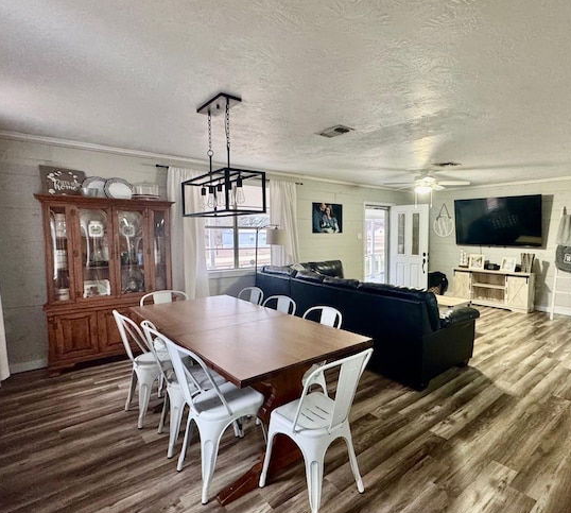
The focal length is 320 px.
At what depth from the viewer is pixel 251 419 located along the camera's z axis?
2.68m

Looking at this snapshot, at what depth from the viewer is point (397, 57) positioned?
6.22 ft

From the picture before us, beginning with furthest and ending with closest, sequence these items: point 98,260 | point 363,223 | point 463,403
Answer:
point 363,223 > point 98,260 > point 463,403

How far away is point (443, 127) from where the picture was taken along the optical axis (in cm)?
318

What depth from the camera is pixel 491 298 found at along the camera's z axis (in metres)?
6.68

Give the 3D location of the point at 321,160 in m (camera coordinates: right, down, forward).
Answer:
(0.49, -1.36, 4.61)

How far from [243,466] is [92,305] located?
8.09ft

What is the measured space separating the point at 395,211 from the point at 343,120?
4.90 m

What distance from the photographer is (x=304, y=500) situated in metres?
1.86

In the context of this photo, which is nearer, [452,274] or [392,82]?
[392,82]

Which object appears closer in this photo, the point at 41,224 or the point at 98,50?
the point at 98,50

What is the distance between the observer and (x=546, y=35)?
1676 mm

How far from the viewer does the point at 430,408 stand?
2.88 metres

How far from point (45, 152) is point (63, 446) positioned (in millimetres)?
2995

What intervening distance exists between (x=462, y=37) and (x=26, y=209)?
4161 mm

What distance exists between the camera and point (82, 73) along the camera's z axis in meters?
1.98

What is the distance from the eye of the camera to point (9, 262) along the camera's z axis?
332 cm

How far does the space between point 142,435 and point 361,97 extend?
119 inches

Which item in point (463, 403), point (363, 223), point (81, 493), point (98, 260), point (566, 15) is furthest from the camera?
point (363, 223)

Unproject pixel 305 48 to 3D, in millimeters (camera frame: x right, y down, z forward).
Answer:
(104, -1147, 1772)

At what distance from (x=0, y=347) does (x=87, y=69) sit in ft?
8.62

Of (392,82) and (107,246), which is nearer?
(392,82)

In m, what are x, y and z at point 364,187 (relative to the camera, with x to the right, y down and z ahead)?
(1.68, -1.49, 7.02)
